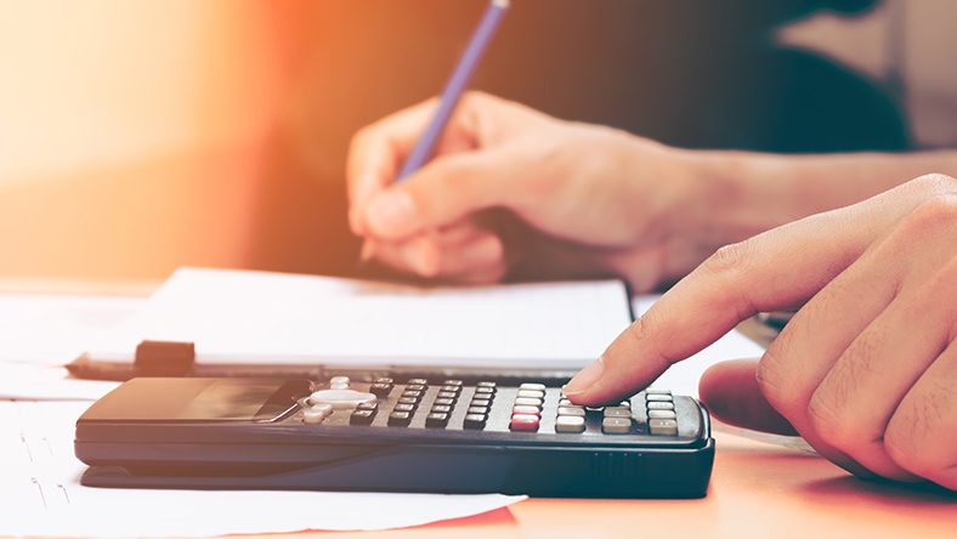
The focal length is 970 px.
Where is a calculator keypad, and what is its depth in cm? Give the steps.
Position in the image: (487, 409)
Edge pixels: (305, 402), (677, 416)
Size in the image = sqrt((677 - 305)^2 + (416 - 402)^2) = 372 px
Physical size ≈ 9.5 cm
Distance = focal length * physical size / size in the image = 970 * 9.5 / 372 = 24.8 cm
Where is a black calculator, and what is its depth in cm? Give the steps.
Position in the image: (391, 440)
Edge pixels: (80, 430), (712, 444)
Size in the image = sqrt((712 - 80)^2 + (444 - 430)^2) = 632 px
Physical size ≈ 15.1 cm
Distance = focal length * physical size / size in the image = 970 * 15.1 / 632 = 23.2 cm
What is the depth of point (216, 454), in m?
0.230
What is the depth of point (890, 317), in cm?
21.9
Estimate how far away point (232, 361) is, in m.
0.328
